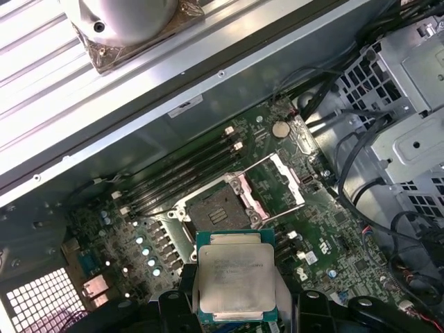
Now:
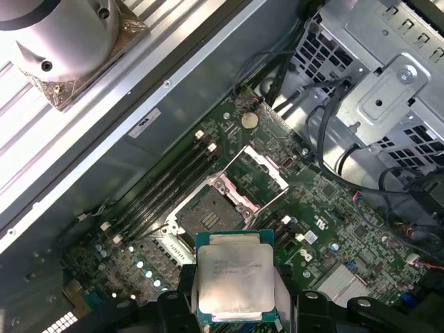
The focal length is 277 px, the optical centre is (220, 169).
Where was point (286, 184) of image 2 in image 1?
[303, 201]
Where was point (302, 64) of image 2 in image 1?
[346, 87]
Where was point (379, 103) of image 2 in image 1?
[417, 145]
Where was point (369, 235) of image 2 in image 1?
[368, 271]
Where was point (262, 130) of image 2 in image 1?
[290, 141]
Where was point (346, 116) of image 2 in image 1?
[380, 149]
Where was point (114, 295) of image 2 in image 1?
[107, 263]
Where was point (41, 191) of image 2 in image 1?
[74, 146]
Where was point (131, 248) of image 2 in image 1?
[135, 223]
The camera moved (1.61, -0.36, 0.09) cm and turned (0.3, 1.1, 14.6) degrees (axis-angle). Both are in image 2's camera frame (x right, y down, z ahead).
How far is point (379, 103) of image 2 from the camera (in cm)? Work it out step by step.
Match in image 1: (417, 145)
Lens distortion: small
With the camera's turn undone = (417, 145) rotated by (-0.3, -1.1, -14.6) degrees = (397, 99)
Disparity in x = 397 - 379 = 18 px
Pixels from centre = 397 - 220 = 177 px
Depth = (focal length · move right - pixels from centre · move ahead) / disparity = (277 · 1.61 - 177 · 0.09) / 18 = (445.97 - 15.93) / 18 = 430.04 / 18 = 23.9 cm
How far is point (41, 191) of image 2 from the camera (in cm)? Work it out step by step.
Match in image 1: (74, 146)
Lens distortion: small
With the camera's turn undone = (74, 146) rotated by (-0.3, -1.1, -14.6) degrees = (66, 186)
Disparity in x = 66 - 41 = 25 px
Pixels from centre = 66 - 220 = -154 px
Depth = (focal length · move right - pixels from centre · move ahead) / disparity = (277 · 1.61 - (-154) · 0.09) / 25 = (445.97 - (-13.86)) / 25 = 459.83 / 25 = 18.4 cm
